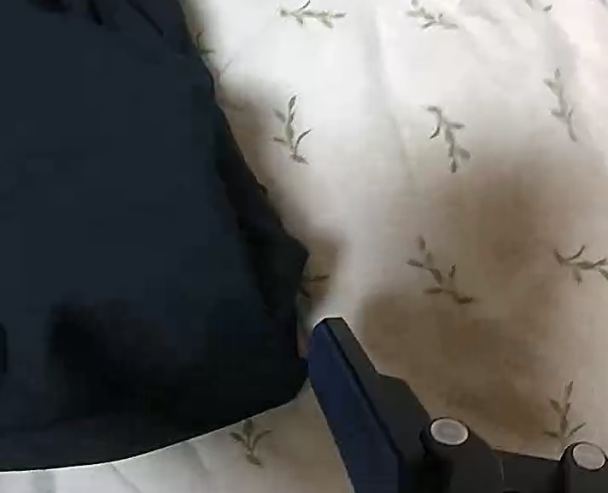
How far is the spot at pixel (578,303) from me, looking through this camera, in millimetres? roughly 158 millimetres
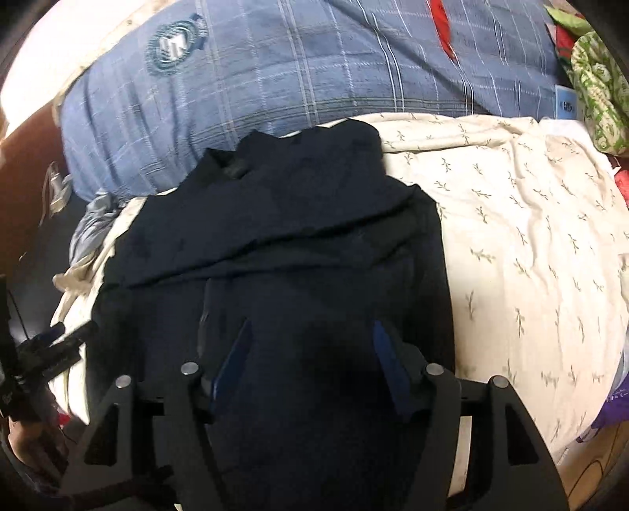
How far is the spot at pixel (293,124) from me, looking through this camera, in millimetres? roughly 390 millimetres
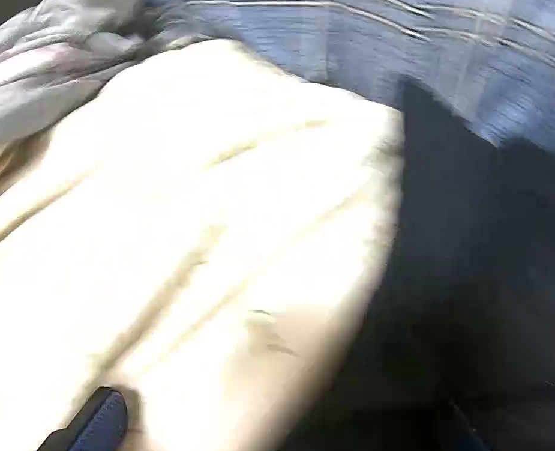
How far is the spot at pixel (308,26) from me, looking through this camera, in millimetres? roughly 230 millimetres
